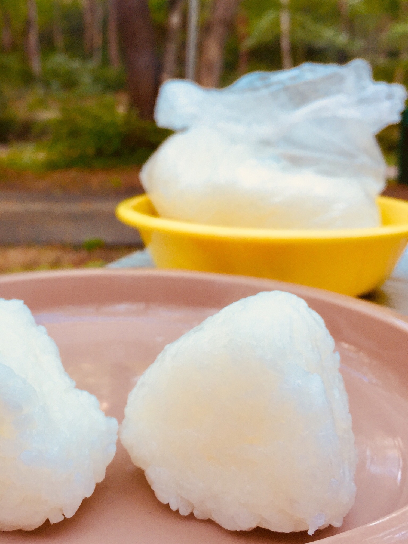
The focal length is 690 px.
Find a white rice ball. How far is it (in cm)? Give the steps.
Position in the image: (248, 420)
Opposite edges: (215, 315), (282, 531)
Size in the image = sqrt((282 - 215)^2 + (531 - 315)^2) = 226 px
Actual size ≈ 7.5 cm
Distance = focal length * actual size / size in the image = 690 * 7.5 / 226 = 22.9 cm
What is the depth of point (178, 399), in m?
0.230
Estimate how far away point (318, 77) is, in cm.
28.3
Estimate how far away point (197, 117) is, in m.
0.283
